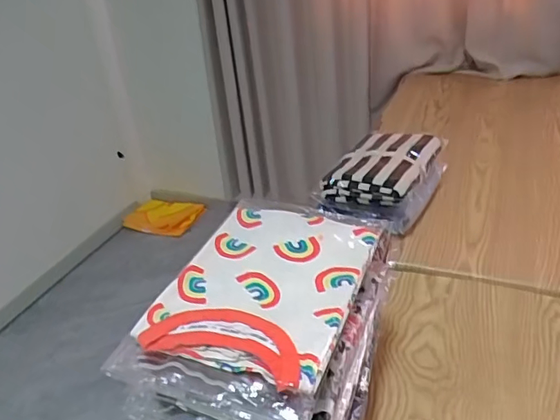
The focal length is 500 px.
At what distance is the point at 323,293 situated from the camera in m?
0.529

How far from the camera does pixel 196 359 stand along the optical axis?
47.8cm

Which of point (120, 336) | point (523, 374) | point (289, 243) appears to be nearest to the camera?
point (289, 243)

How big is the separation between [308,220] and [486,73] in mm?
1626

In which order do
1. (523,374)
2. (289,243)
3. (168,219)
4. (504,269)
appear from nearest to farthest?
1. (289,243)
2. (523,374)
3. (504,269)
4. (168,219)

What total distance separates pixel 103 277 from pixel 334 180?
161.3cm

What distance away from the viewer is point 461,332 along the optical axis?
0.752 metres

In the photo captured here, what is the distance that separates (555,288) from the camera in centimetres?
82.4

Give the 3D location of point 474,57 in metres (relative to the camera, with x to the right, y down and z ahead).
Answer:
(0.739, -0.578, 1.912)

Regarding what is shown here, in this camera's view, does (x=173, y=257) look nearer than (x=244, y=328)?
No

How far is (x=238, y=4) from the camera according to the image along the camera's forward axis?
1.909 metres

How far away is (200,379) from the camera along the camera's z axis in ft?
1.577

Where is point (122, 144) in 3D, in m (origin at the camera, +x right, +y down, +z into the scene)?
(-0.796, -0.330, 2.547)

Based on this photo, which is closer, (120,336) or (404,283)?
(404,283)

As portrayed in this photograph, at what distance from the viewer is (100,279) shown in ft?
7.400

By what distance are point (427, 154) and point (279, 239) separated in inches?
22.46

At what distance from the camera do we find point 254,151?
2.277m

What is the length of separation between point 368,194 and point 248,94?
130.6 cm

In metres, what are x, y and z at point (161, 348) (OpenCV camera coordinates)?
(-0.113, 0.132, 0.482)

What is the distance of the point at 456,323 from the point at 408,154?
1.262 ft

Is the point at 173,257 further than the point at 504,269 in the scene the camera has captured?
Yes

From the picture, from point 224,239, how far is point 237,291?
0.301ft

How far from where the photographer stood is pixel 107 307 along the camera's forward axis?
6.863 feet
